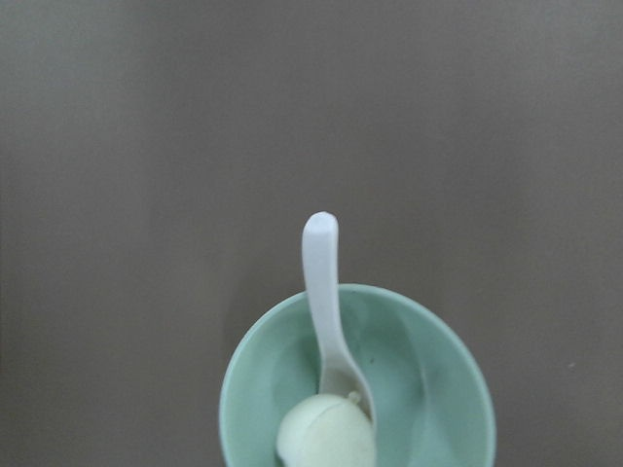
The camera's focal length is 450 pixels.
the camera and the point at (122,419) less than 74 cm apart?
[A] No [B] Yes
[B] Yes
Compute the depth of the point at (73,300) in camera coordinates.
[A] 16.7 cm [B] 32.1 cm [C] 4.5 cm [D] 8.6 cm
[B] 32.1 cm
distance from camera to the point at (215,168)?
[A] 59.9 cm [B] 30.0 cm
[B] 30.0 cm
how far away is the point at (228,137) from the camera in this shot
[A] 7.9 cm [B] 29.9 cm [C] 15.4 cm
[B] 29.9 cm
